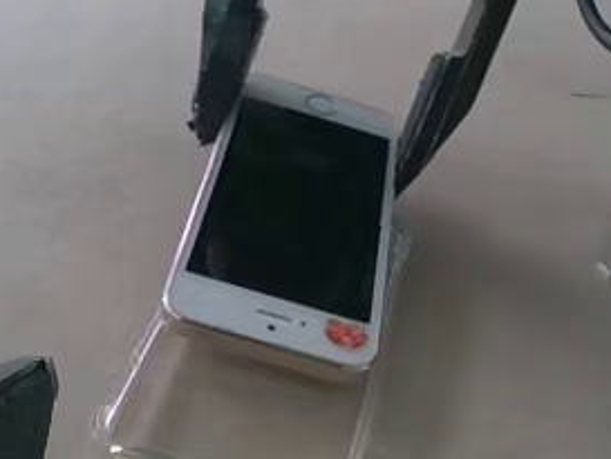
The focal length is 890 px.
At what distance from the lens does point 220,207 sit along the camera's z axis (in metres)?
0.249

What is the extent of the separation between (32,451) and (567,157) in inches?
12.08

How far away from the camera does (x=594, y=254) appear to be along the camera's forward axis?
0.310 metres

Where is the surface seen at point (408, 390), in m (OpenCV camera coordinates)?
(0.027, 0.043, 0.232)

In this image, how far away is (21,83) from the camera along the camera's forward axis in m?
0.308

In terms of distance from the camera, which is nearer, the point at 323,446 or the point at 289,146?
the point at 323,446

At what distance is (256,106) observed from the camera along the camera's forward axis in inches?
11.27

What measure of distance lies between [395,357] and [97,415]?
8.4 cm

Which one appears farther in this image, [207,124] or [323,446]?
[207,124]

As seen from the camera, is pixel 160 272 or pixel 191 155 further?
pixel 191 155

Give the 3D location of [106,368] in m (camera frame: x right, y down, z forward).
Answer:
(-0.049, 0.034, 0.213)

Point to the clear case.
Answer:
[240, 446]

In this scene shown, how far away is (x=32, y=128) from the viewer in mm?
289

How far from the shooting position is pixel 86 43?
340 mm

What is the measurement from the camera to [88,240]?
250 mm

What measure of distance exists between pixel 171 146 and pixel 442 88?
3.57 inches

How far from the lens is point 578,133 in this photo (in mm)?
383
